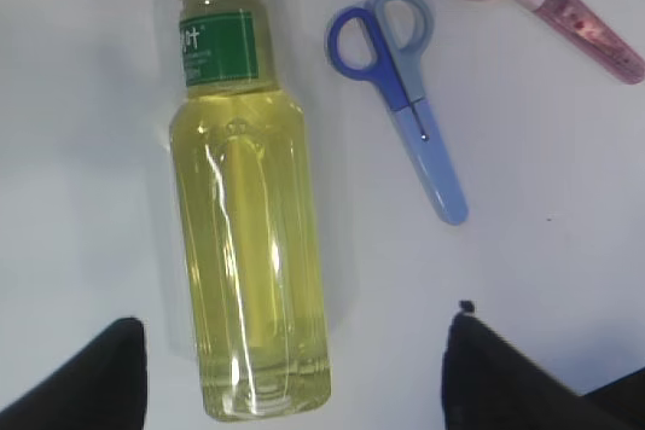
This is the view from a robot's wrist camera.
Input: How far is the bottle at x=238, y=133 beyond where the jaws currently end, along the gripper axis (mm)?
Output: 140mm
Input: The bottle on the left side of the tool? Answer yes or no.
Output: yes
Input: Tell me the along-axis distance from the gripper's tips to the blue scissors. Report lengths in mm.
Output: 202mm
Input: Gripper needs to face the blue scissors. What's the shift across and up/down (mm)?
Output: right: 50mm, then up: 29mm
